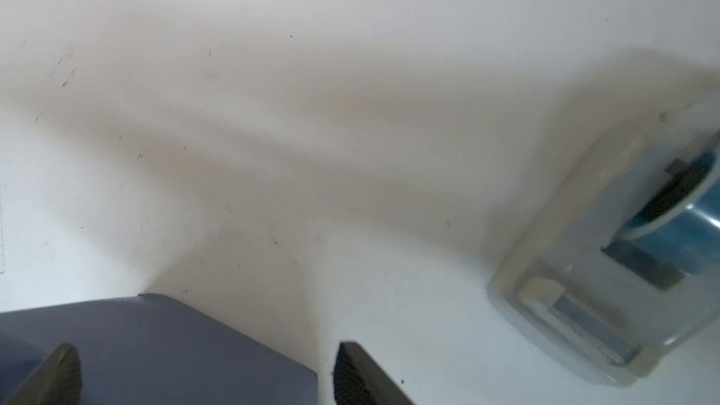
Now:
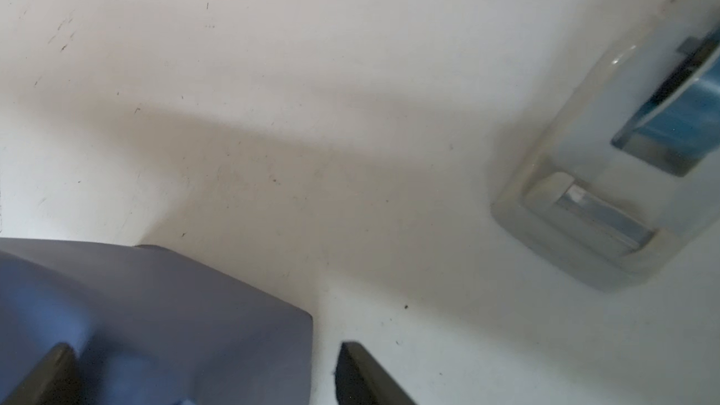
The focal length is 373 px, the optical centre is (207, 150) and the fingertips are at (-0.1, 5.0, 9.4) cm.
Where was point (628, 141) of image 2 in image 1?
[617, 250]
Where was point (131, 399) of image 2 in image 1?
out of view
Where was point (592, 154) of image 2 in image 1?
[582, 258]
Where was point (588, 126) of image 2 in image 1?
[579, 232]
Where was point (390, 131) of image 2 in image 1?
[389, 201]
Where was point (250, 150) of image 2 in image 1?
[252, 209]
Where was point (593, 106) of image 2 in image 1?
[585, 215]
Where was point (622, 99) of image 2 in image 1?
[612, 209]
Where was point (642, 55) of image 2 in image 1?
[632, 171]
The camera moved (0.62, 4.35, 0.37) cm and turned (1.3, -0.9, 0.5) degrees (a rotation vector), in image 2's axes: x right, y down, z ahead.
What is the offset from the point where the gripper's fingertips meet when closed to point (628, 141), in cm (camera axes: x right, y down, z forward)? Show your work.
In image 1: (617, 250)
Lens distortion: small
Without the rotation = (617, 250) rotated by (-1.3, 0.9, -0.5) degrees = (634, 257)
Disparity in y = 257 − 141 = 116 px
Pixels from centre = 257 − 150 = 107 px
Depth = (focal length × move down − pixels from centre × move ahead) ÷ disparity = (373 × 4.35 − 107 × 0.37) ÷ 116 = (1622.55 − 39.59) ÷ 116 = 1582.96 ÷ 116 = 13.6 cm
Right of the camera = (x − centre x) × depth ÷ focal length = (628 − 207) × 13.6 ÷ 373 = 15.4 cm
Down from the camera = (y − centre y) × depth ÷ focal length = (141 − 150) × 13.6 ÷ 373 = -0.3 cm
Offset = (right, down, depth) − fingertips = (15.4, -0.3, 13.6) − (-0.1, 5.0, 9.4) = (15.5, -5.3, 4.2) cm
If I closed now, would that point be between the fingertips? no
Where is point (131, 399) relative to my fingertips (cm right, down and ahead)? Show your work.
In image 1: out of view, so can't triangulate
Depth by eye ≈ 8.6 cm
Right of the camera ≈ -1.8 cm
Down from the camera ≈ 5.4 cm
Offset = (right, down, depth) − fingertips = (-1.8, 5.4, 8.6) − (-0.1, 5.0, 9.4) = (-1.7, 0.4, -0.8) cm
If I closed now, would that point be between the fingertips? yes
